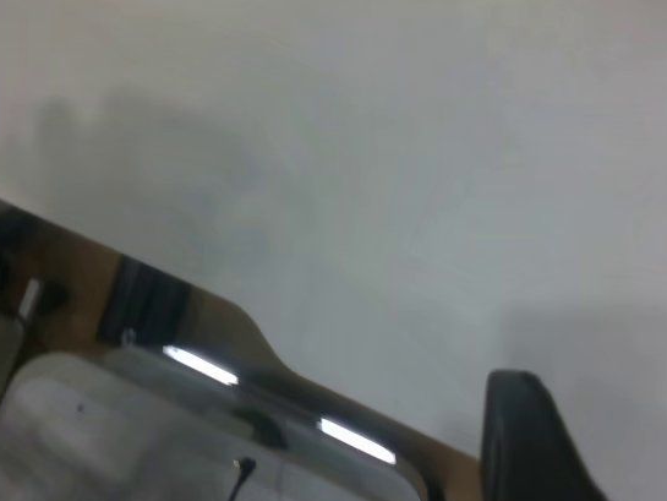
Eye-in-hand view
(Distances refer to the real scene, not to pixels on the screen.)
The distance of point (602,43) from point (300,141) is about 19.7 cm.
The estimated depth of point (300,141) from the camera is 49.5 cm.
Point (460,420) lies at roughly 46.2 cm from the camera.
